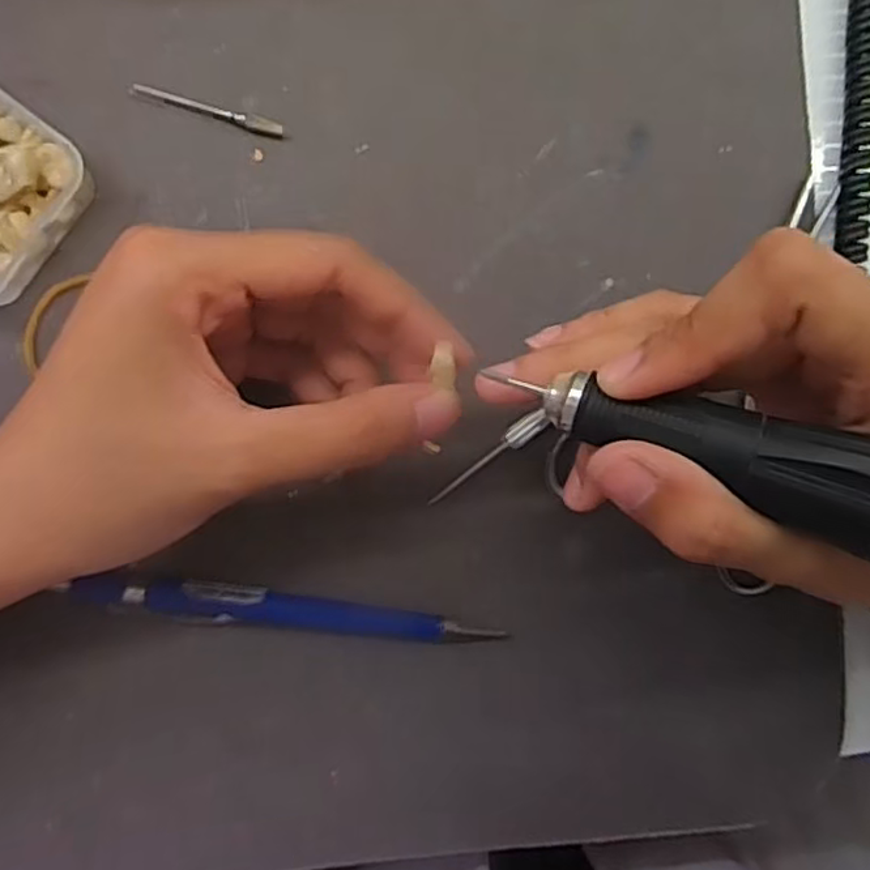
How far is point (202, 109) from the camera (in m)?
0.24
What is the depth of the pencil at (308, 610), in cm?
23.6
